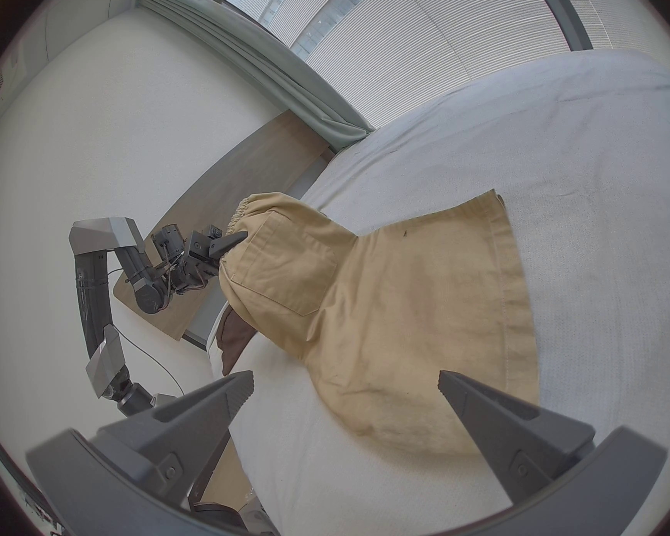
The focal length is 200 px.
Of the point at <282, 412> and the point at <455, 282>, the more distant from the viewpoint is the point at <282, 412>.
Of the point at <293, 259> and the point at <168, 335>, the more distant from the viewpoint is the point at <168, 335>.
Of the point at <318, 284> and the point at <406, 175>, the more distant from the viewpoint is the point at <406, 175>.
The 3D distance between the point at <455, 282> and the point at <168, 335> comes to 108 centimeters.
